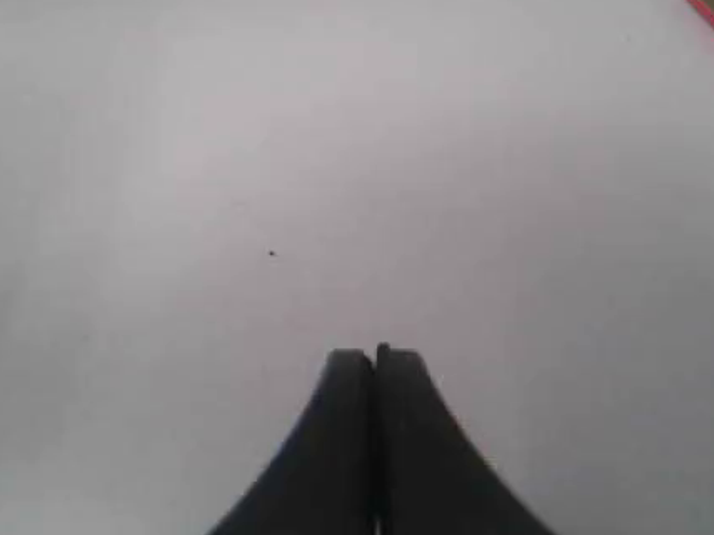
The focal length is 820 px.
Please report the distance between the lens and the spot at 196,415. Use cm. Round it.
About 29 cm
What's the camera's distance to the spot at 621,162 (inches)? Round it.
About 15 in
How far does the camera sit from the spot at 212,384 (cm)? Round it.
About 29 cm
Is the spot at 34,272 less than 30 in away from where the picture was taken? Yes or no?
Yes
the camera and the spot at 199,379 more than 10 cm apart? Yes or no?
Yes
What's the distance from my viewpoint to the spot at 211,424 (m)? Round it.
About 0.28 m
